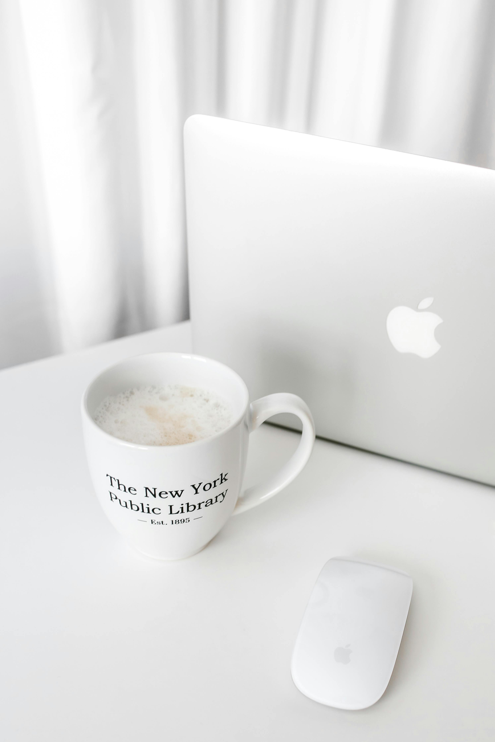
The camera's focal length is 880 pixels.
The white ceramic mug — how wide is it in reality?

Somewhere near 0.11 metres.

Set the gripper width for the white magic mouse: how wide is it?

Looks like 0.06 metres.

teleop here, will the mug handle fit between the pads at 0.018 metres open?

no

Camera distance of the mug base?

Maybe 0.55 metres.

